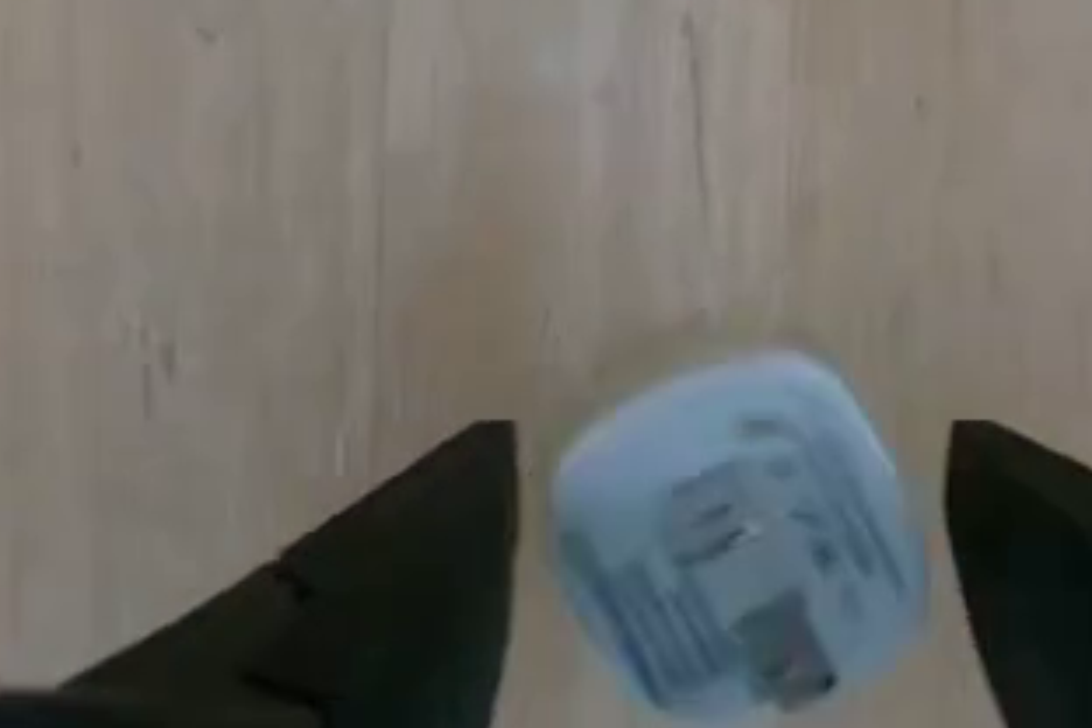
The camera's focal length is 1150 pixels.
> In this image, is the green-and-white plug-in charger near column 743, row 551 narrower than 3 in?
yes
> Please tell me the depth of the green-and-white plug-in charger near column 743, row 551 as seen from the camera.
10.5 cm from the camera.
